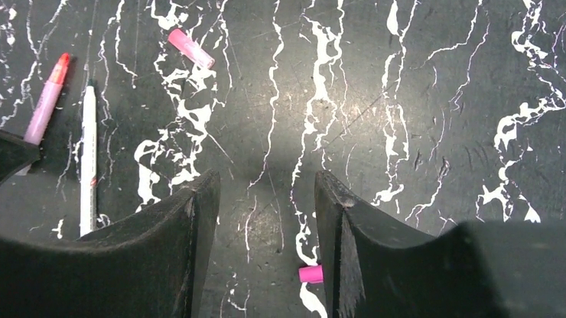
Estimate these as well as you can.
Of the gripper's right or left sides in the wrist camera view, which one lacks the pink pen at (53, 86)?
Answer:
right
If someone behind the camera can't find the pale pink cap at (181, 42), should I say check to the left or right of the pink pen at (53, 86)?
Answer:
right
